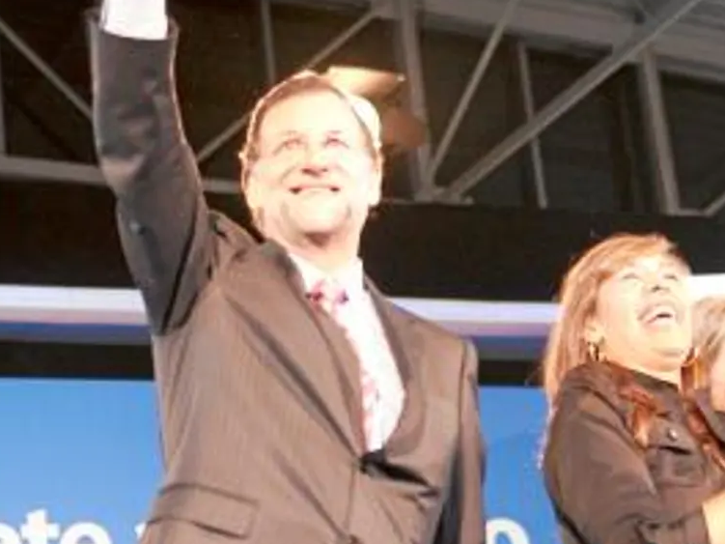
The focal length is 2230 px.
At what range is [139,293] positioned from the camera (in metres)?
2.62

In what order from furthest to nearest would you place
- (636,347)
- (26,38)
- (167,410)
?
(26,38) > (636,347) > (167,410)

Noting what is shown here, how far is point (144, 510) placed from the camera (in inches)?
117

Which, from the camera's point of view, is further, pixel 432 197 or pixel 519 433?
pixel 432 197

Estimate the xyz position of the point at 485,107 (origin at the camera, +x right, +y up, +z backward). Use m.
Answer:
(0.64, 0.86, -11.75)

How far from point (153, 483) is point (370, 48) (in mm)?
8585

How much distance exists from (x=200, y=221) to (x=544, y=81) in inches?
382

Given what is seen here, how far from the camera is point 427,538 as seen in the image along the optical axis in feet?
7.36

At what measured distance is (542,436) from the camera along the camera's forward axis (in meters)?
3.13

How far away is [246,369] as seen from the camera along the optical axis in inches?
87.4

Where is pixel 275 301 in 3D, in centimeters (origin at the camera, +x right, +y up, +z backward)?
(-9, -3, -227)

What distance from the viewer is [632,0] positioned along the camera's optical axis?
11606 mm

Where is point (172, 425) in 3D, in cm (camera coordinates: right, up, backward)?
(-19, -16, -225)

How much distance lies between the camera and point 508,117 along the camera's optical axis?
11.8 m

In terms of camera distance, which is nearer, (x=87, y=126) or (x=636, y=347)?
(x=636, y=347)

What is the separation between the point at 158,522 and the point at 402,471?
0.25 meters

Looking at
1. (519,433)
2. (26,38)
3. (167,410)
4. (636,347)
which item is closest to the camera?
(167,410)

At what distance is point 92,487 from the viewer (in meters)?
2.96

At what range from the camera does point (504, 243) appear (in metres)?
8.05

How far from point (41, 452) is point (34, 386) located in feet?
0.30

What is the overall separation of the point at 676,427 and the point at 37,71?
8.34 meters

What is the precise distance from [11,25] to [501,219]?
348 cm

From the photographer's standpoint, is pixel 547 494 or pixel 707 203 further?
pixel 707 203
